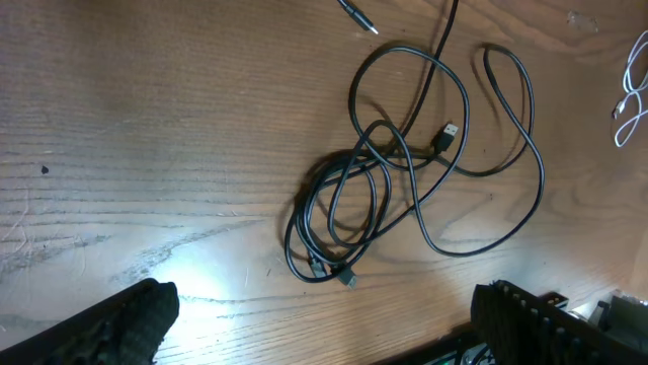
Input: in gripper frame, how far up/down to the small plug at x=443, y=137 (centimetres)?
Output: 3.4 down
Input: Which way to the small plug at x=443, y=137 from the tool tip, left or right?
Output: right
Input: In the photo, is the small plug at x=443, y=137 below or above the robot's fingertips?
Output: above
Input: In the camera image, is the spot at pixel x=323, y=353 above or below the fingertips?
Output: below
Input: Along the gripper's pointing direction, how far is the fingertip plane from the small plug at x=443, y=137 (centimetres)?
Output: 25.2
